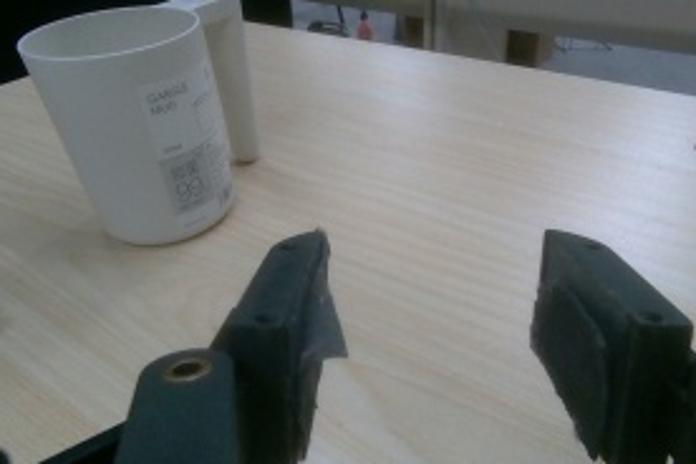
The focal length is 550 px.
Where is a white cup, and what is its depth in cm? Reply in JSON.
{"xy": [117, 61], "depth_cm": 21.5}
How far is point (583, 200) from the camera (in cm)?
29.3
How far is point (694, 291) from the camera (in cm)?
23.4
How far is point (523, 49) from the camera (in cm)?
212.3
